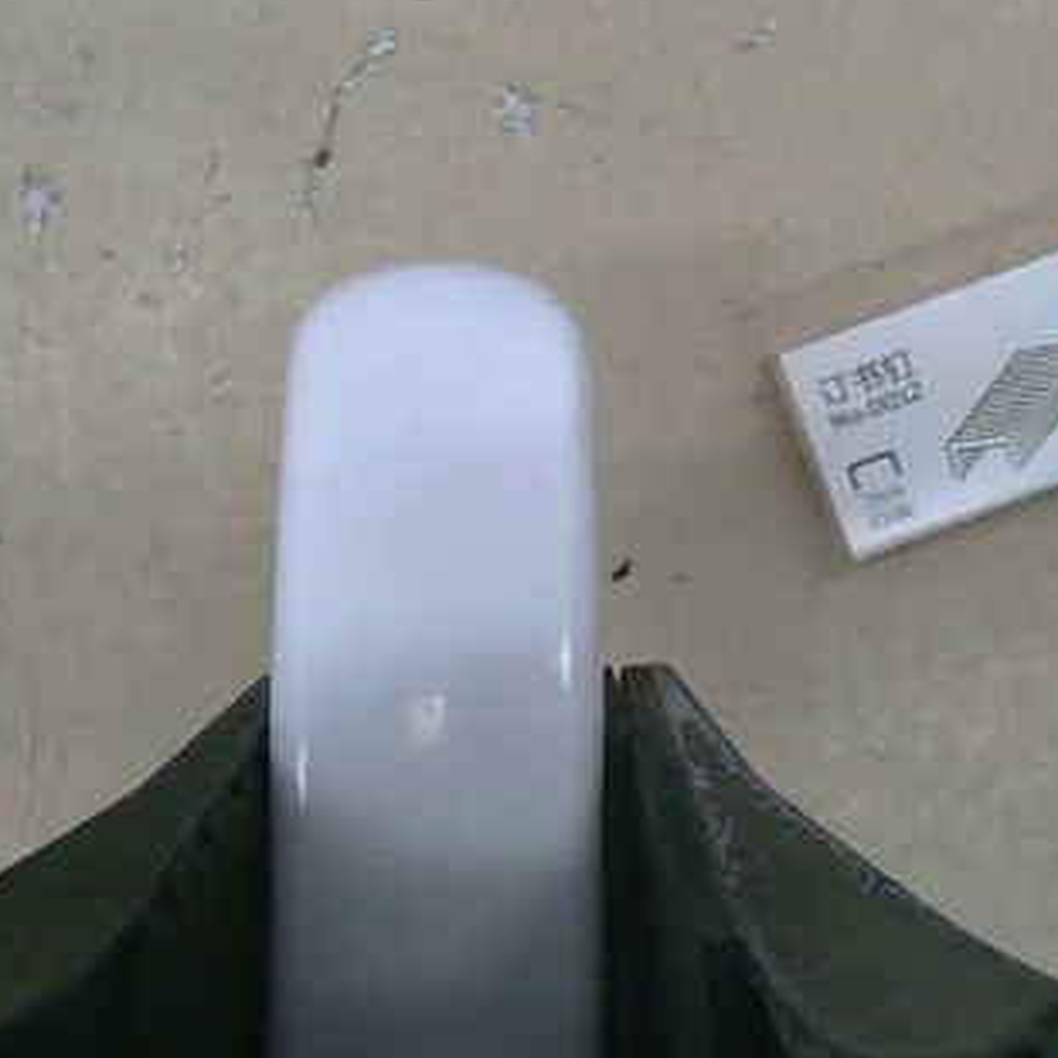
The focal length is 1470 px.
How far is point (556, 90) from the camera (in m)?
0.211
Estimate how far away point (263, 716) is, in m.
0.126
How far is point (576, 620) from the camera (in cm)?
12.0
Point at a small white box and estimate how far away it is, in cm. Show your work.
Location: (1025, 382)
Endpoints: (963, 286), (1038, 490)
Apparent size = √((1038 − 963)² + (490 − 286)²) = 217 px
Actual size ≈ 3.0 cm
Distance = focal length × actual size ÷ apparent size = 1470 × 3.0 ÷ 217 = 20.3 cm
